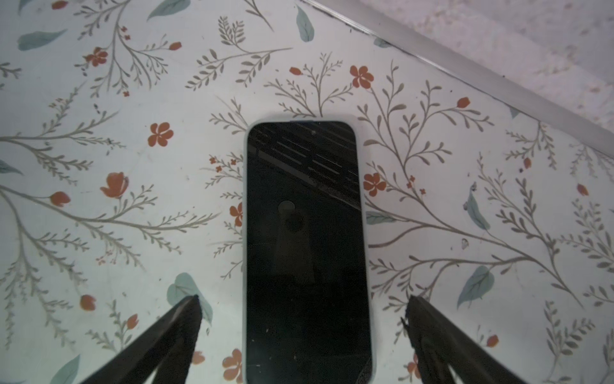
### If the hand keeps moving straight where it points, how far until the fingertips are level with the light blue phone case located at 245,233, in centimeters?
Around 4.5 centimeters

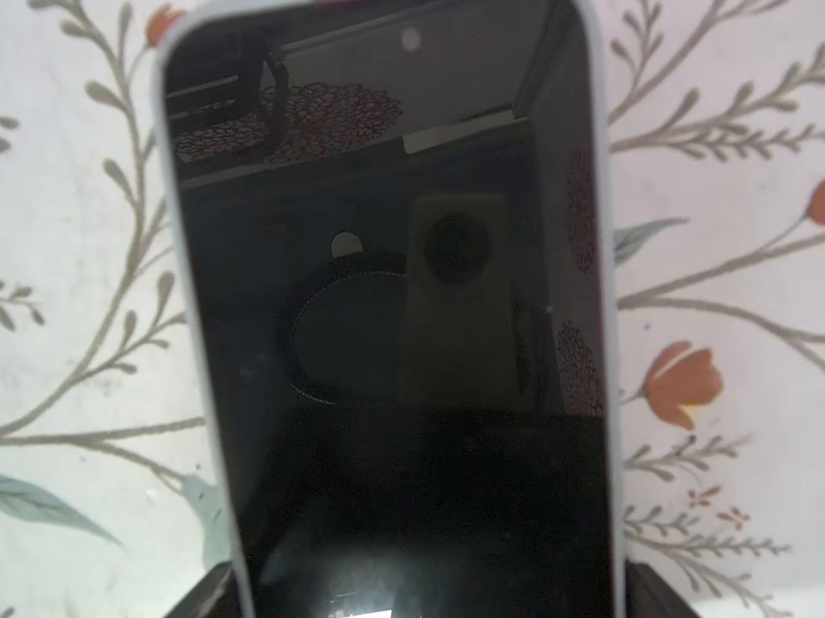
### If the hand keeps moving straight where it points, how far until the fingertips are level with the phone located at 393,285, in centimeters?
Around 1.7 centimeters

